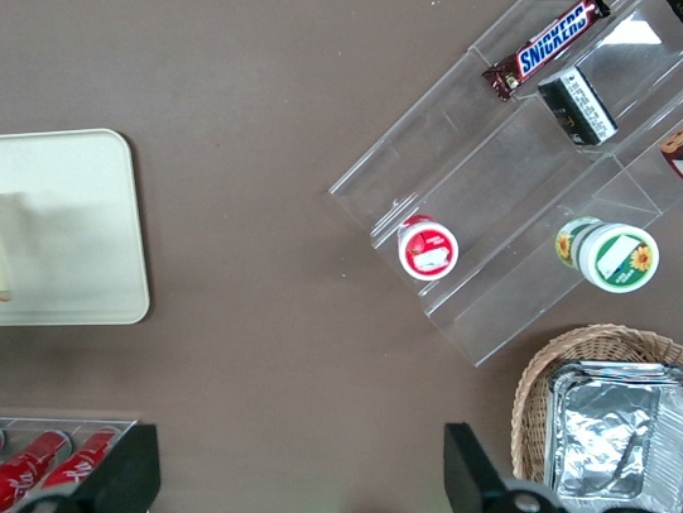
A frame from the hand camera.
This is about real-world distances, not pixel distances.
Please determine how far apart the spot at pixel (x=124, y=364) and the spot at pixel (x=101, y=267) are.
The spot at pixel (x=124, y=364) and the spot at pixel (x=101, y=267) sit about 13.8 centimeters from each other.
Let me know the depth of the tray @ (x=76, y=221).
The camera is separated from the tray @ (x=76, y=221) by 63.6 centimeters.
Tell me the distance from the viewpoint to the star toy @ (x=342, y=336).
I can't answer that: there isn't a star toy in the photo.
